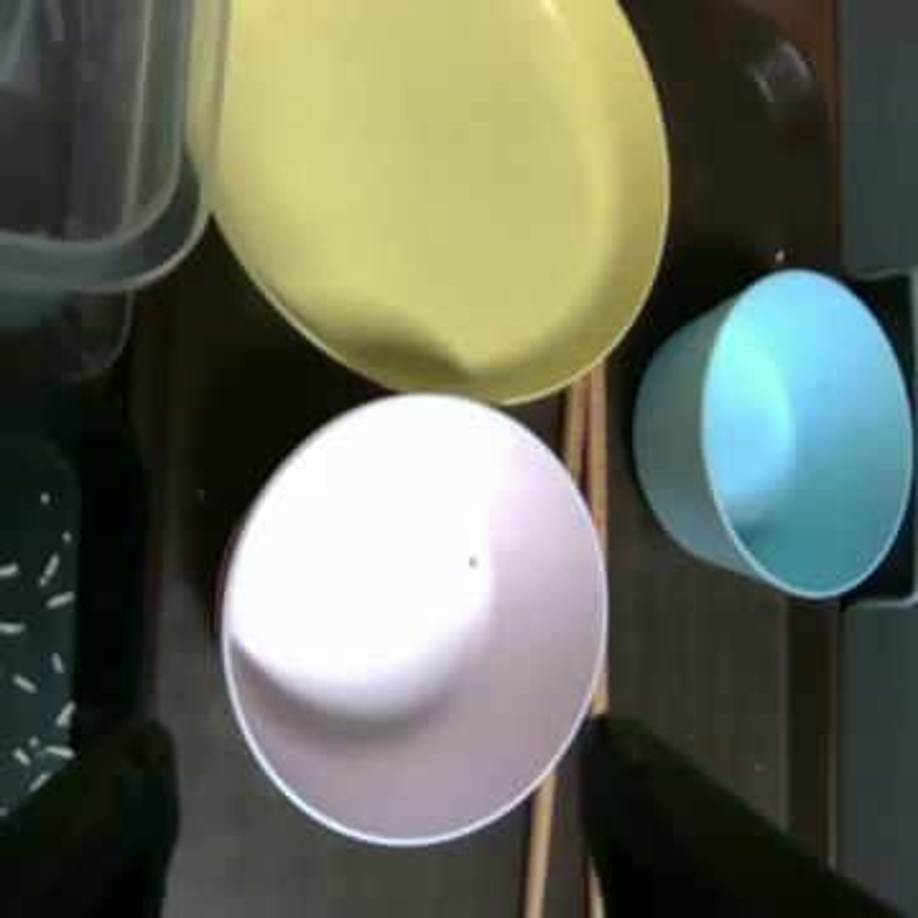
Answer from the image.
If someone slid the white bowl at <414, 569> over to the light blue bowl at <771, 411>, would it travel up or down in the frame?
Up
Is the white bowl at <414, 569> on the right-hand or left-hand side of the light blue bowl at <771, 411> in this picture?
Left
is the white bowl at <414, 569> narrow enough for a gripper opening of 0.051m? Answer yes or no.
No
